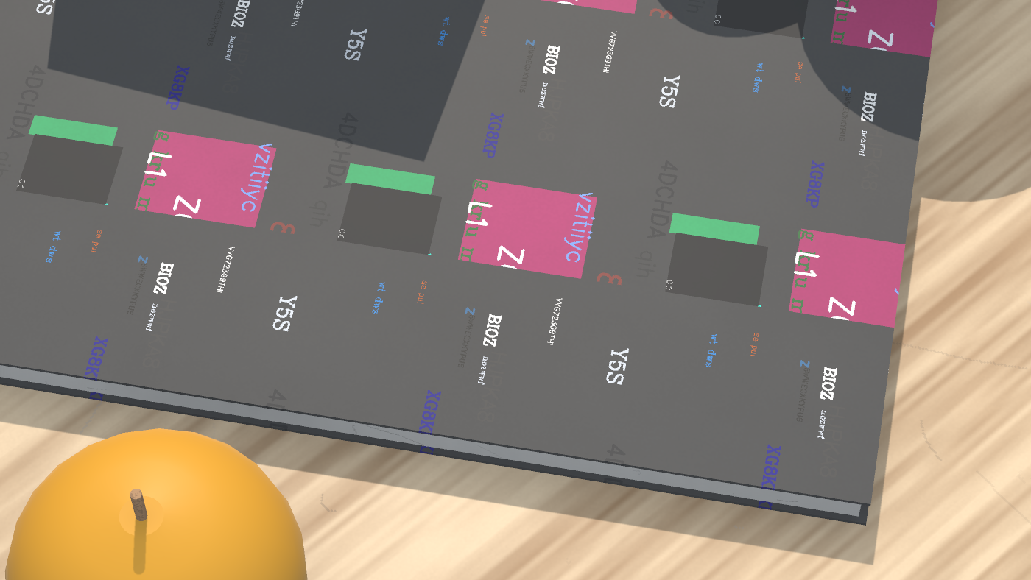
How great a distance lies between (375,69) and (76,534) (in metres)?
0.171

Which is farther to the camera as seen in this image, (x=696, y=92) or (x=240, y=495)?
(x=696, y=92)

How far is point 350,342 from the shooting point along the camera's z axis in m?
0.670

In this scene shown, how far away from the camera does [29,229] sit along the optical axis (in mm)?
687

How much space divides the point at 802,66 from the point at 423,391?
133 mm

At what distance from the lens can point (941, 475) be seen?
0.664m

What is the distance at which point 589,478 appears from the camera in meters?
0.663

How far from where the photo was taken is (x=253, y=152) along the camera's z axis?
0.699 m

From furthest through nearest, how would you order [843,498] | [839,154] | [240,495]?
1. [839,154]
2. [843,498]
3. [240,495]

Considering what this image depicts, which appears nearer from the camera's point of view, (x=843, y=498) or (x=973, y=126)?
(x=843, y=498)

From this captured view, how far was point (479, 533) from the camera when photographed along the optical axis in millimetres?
656

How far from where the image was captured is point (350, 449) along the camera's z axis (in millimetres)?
668

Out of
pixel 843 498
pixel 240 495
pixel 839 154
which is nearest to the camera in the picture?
pixel 240 495

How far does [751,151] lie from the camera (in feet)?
2.292

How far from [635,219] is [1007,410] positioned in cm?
10.0

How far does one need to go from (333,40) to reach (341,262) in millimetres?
67

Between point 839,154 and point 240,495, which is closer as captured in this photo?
point 240,495

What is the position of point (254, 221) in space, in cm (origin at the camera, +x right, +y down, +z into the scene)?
(-6.4, -1.7, 68.8)

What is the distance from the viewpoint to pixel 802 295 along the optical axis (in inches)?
26.66

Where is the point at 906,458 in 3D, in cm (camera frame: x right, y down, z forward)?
(9.3, 4.0, 66.6)

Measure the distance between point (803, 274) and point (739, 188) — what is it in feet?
0.094

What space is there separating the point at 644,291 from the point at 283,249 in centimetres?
8.8

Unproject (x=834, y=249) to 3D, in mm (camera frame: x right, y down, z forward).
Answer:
(77, -10, 684)
